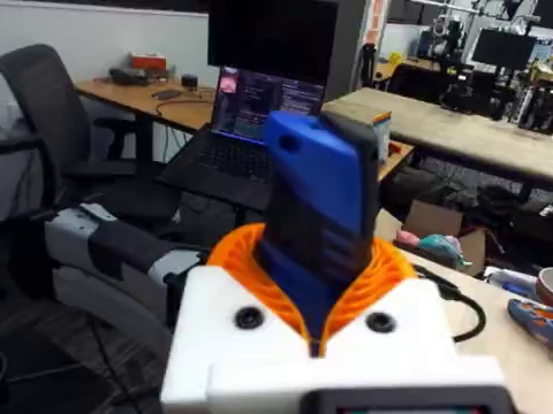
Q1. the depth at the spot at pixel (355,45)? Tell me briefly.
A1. 299 cm from the camera.

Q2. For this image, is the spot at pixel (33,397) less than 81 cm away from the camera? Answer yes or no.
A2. No

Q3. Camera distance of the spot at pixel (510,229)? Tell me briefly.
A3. Maybe 248 cm.

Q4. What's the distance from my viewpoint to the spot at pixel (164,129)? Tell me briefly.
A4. 263 cm from the camera.

